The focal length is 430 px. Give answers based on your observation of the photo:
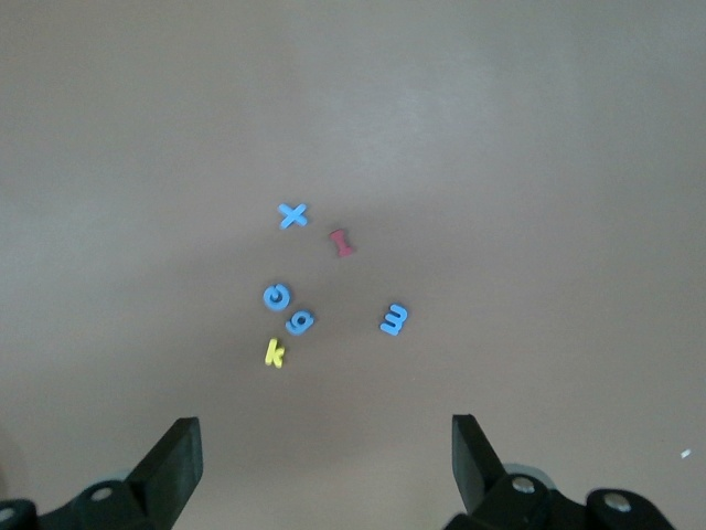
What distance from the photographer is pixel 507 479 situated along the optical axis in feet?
0.35

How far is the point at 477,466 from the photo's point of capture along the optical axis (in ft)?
0.39

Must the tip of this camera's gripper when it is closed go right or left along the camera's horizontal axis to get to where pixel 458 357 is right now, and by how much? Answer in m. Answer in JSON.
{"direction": "right", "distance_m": 0.133}

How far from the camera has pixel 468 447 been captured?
0.13 m

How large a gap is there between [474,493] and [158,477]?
0.292 feet

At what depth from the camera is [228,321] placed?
1.659 feet

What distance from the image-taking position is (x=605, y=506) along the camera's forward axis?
94 millimetres

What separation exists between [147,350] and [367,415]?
0.915ft

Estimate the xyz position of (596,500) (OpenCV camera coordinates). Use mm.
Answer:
(55, 53, 97)

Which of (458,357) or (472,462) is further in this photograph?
(458,357)

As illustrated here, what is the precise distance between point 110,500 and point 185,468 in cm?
3.8

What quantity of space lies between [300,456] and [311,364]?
0.409 ft

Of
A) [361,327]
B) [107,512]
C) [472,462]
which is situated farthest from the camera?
[361,327]

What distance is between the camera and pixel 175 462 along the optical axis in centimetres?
12.9

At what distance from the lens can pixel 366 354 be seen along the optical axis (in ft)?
1.68

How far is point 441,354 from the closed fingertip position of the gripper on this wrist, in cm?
36.5

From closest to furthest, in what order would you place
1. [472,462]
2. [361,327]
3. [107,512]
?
1. [107,512]
2. [472,462]
3. [361,327]

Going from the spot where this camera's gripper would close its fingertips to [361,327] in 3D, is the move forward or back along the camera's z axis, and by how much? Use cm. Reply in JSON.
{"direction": "forward", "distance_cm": 34.2}

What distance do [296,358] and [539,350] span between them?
28.9 centimetres

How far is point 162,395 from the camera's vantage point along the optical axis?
0.52 meters

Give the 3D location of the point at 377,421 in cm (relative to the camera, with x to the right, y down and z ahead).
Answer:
(2.7, 19.0, 52.5)

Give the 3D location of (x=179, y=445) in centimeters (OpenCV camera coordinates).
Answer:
(-5.5, 5.6, 13.3)

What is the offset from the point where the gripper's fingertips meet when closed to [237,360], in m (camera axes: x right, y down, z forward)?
(-0.132, 0.053, 0.351)

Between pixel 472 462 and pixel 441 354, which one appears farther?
pixel 441 354

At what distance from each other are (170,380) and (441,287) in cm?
34.6

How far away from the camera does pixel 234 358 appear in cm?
51.4
